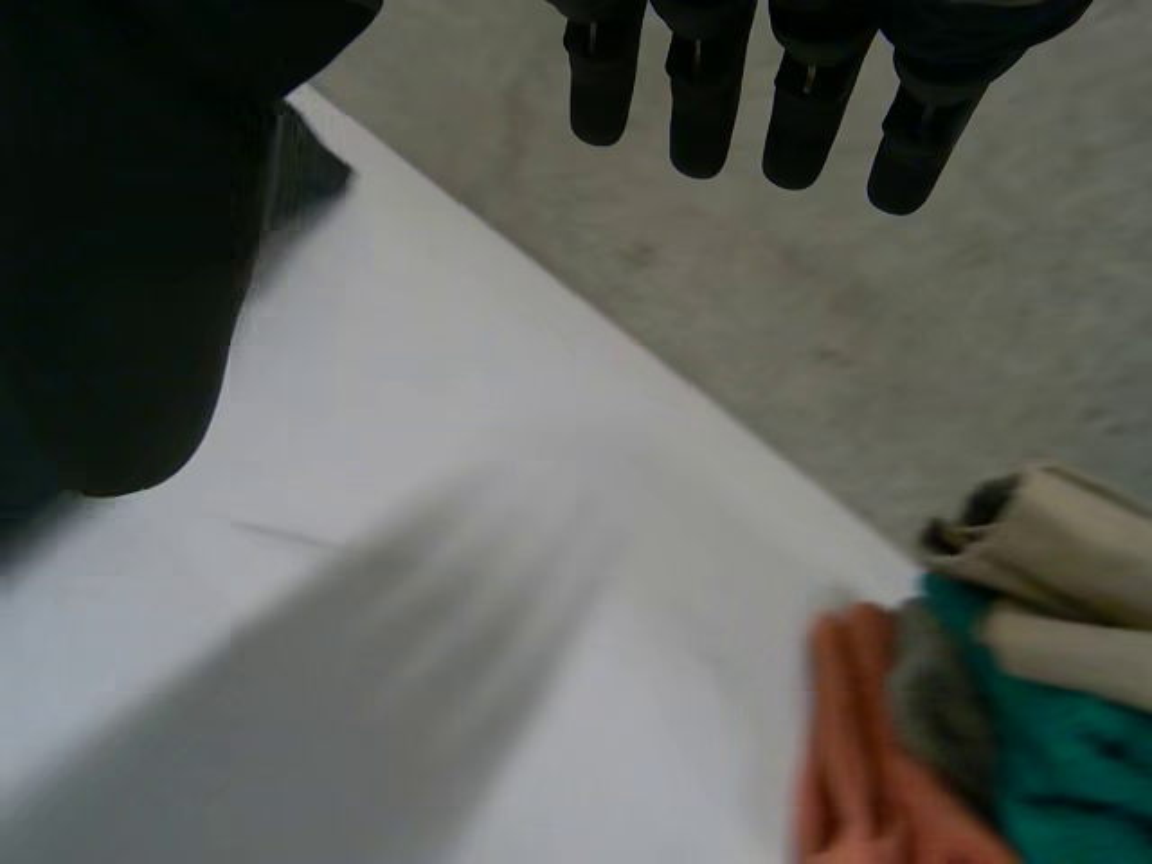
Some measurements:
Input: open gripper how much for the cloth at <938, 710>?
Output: 37 mm.
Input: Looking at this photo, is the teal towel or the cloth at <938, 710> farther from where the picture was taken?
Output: The cloth.
